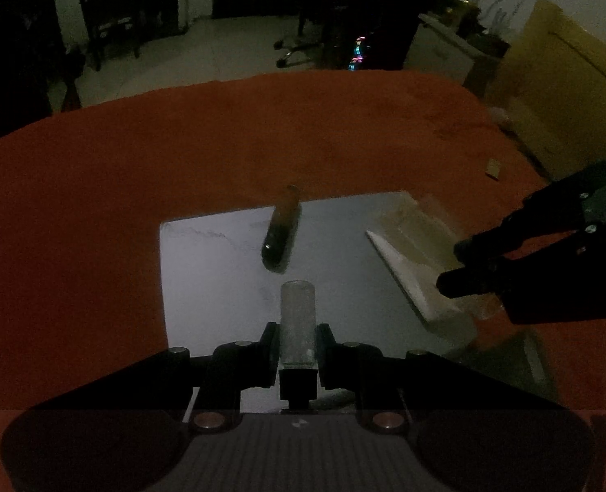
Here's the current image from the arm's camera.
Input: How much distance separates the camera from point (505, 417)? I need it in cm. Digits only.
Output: 4.9
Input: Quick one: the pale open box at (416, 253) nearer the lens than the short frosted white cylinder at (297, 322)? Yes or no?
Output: no
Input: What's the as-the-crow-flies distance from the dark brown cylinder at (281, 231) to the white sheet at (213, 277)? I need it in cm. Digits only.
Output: 9.2
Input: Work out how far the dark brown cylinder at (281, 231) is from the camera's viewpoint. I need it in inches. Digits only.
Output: 13.4
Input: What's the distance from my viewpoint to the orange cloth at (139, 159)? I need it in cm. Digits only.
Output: 43.5
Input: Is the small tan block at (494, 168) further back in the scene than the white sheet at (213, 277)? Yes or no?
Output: yes
